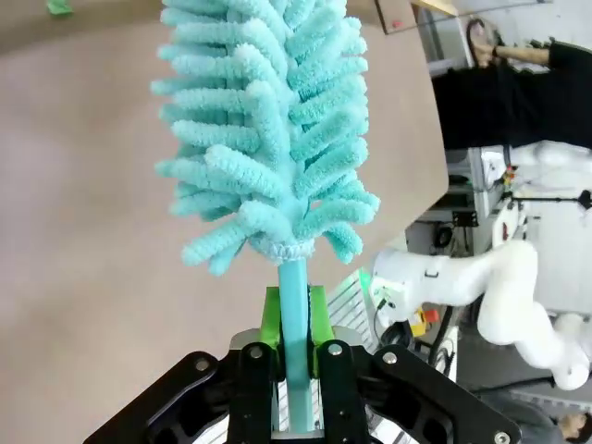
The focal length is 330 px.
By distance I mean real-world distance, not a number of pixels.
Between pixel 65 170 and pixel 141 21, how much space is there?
0.16m

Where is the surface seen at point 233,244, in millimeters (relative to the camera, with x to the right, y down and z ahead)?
(-22, 2, 103)

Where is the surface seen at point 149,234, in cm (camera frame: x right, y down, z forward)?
(-14.9, -0.2, 30.1)

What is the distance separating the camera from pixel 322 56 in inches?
3.70

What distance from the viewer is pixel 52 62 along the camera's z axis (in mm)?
210

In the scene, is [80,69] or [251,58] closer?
[251,58]

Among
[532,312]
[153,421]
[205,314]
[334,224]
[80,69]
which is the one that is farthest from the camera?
[532,312]

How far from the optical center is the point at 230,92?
0.09 m

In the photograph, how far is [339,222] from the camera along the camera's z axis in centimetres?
10.1

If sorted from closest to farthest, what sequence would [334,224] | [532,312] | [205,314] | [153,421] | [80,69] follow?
1. [153,421]
2. [334,224]
3. [80,69]
4. [205,314]
5. [532,312]

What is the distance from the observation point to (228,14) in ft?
0.29

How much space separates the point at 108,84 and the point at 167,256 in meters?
0.18

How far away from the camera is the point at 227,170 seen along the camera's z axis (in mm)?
86

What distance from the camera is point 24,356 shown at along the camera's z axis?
0.718 feet

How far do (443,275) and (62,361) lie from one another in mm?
697

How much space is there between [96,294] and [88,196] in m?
0.09

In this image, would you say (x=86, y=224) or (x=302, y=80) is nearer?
(x=302, y=80)

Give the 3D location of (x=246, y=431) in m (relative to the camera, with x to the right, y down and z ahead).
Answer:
(-0.014, 0.049, 0.073)

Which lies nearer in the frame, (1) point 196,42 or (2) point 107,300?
(1) point 196,42

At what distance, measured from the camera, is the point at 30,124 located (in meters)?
0.21

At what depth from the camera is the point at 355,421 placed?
0.249 feet

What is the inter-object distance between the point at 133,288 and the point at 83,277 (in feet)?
0.17

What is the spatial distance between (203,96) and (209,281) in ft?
0.95
